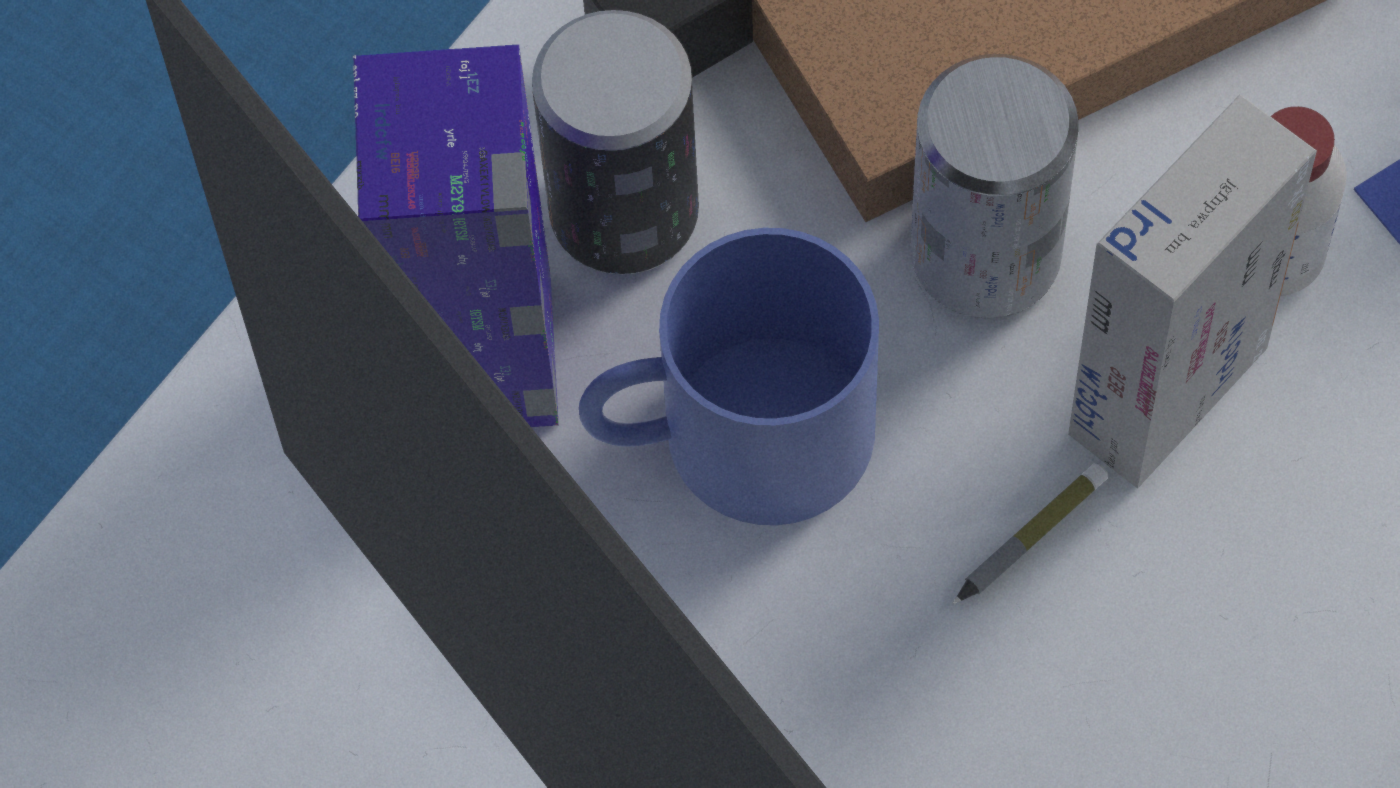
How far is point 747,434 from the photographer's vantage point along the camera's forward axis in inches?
60.59

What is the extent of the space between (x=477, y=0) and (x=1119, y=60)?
102.0 centimetres

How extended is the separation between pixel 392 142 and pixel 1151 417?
33.1cm

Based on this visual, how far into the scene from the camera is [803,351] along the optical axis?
1.651m

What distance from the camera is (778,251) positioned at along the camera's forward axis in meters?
1.578

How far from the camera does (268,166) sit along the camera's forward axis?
117.7 centimetres

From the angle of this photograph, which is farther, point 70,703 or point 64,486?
point 64,486

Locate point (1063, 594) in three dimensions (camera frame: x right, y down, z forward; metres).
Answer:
(0.153, 0.084, 1.604)

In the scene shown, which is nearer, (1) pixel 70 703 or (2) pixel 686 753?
(2) pixel 686 753

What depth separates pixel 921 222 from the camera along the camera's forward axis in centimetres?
161.5

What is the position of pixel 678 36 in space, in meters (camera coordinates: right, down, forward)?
(-0.009, -0.156, 1.673)

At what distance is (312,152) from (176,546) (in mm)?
979

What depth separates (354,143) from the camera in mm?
2578

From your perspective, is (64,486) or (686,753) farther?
(64,486)

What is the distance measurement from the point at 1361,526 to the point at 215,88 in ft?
2.072

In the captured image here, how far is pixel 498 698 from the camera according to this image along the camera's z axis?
1409 mm

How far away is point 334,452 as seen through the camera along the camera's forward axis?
139.3cm

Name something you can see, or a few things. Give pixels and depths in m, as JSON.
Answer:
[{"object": "can", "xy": [617, 141], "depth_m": 1.564}, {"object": "mug", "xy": [759, 360], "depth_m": 1.649}]
